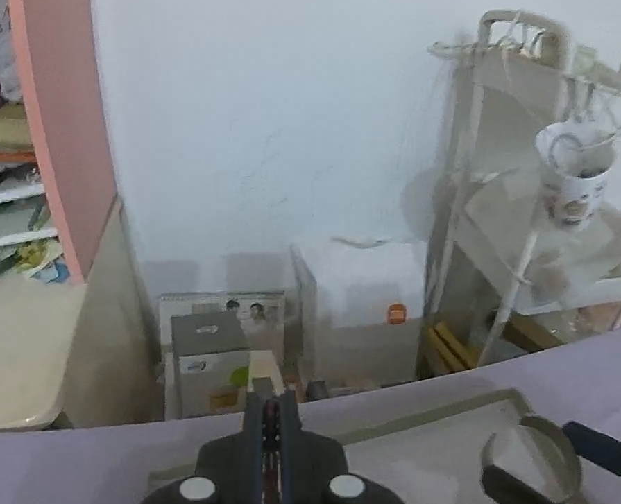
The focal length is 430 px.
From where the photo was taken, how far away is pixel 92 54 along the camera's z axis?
511 millimetres

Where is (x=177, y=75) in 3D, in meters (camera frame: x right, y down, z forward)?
(-0.192, -0.270, 0.579)

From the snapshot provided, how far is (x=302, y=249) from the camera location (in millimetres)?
781

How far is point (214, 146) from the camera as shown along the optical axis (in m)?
0.657

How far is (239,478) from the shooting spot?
79mm

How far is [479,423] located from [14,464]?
1.245ft

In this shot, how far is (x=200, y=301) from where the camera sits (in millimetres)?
804

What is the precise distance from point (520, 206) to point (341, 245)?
32.7cm

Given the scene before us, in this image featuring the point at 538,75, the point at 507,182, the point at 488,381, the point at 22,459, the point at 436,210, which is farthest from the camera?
the point at 436,210

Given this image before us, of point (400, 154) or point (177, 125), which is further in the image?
point (400, 154)

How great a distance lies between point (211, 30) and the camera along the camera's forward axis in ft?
1.818

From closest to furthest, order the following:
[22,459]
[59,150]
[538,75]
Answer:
[22,459]
[59,150]
[538,75]

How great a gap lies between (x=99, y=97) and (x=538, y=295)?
0.698 meters

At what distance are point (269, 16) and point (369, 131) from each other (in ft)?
0.827

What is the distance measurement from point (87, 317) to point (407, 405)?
36.1 cm

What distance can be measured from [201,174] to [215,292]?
249 mm

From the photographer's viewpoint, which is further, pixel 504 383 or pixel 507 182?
pixel 507 182

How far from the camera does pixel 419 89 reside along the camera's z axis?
672 millimetres

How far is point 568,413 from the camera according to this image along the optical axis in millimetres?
325

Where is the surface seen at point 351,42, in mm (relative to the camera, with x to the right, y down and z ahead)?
(69, -327, 607)

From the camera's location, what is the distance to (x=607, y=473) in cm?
26.8

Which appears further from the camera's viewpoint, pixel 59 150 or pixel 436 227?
pixel 436 227

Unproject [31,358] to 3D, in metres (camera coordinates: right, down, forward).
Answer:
(-0.280, 0.102, 0.353)
